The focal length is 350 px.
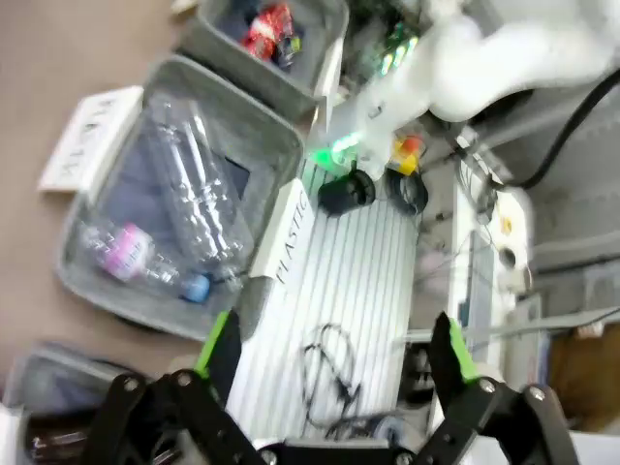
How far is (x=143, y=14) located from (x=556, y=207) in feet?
8.865

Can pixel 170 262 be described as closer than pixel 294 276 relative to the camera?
Yes

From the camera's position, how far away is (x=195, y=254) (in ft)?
1.378

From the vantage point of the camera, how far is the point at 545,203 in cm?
222.2

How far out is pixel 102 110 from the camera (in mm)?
314

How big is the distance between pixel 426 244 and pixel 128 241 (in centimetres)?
82.5

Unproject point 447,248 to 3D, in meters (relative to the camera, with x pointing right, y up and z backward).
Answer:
(0.375, -0.029, -0.913)

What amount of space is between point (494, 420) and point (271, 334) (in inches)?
22.41

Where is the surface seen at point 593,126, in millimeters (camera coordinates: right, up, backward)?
(2171, 854, -1963)

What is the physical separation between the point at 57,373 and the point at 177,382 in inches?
12.58

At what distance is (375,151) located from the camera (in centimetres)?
77.7

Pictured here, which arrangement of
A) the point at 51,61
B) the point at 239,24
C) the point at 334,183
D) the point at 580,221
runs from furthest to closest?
the point at 580,221, the point at 334,183, the point at 239,24, the point at 51,61

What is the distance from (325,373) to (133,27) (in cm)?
71.6

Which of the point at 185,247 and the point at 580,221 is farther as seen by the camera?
the point at 580,221

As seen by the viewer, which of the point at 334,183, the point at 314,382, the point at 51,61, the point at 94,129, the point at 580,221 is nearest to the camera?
the point at 94,129

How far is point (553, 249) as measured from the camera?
2.064m

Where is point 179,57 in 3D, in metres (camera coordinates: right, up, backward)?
(-0.151, 0.209, -0.352)

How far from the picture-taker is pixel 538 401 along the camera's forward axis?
0.265 feet

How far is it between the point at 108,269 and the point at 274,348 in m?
0.378

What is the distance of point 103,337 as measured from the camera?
339 millimetres

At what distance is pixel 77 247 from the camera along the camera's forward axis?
29.7 cm

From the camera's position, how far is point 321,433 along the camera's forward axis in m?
0.626

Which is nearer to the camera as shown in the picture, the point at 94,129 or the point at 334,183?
the point at 94,129
